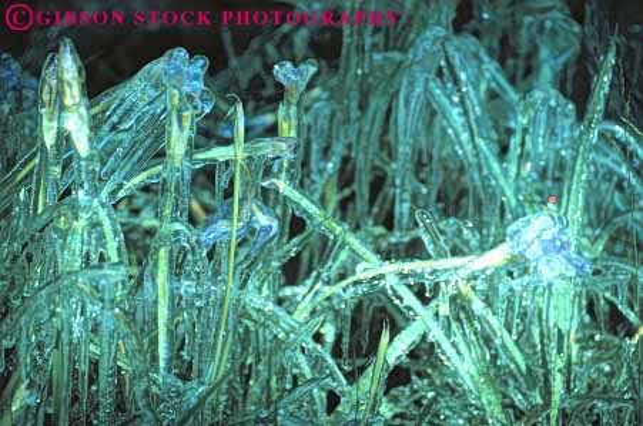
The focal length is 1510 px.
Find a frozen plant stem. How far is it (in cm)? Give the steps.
Pixel: (173, 214)
Opposite edges: (161, 376), (178, 91)
Span in pixels = sqrt((178 - 161)**2 + (376 - 91)**2) = 286 px
Actual span ~ 15.2 cm
Distance = focal length * actual span / span in pixels = 1510 * 15.2 / 286 = 80.3 cm
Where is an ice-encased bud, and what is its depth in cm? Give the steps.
Pixel: (73, 97)
Opposite edges: (64, 39), (83, 157)
Span in pixels = sqrt((83 - 64)**2 + (157 - 39)**2) = 120 px
Actual span ~ 6.2 cm
Distance = focal length * actual span / span in pixels = 1510 * 6.2 / 120 = 78.0 cm
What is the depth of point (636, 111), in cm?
92.5
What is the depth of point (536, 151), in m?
1.150
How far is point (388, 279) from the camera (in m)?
0.875
